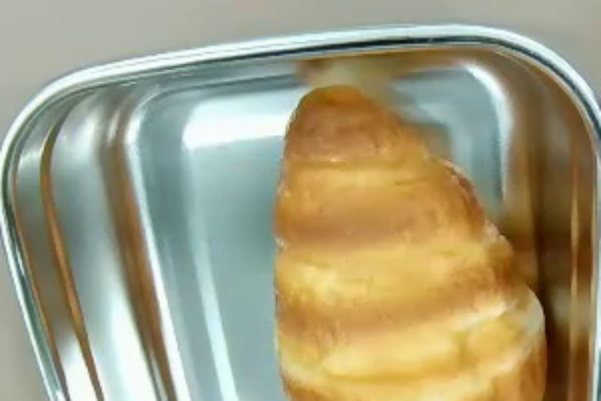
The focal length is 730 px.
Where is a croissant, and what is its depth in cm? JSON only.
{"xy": [404, 336], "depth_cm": 16.2}
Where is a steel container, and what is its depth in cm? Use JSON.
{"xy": [94, 258], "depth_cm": 17.7}
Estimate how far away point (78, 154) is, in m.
0.162
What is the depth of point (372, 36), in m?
0.128
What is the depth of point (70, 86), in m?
0.130
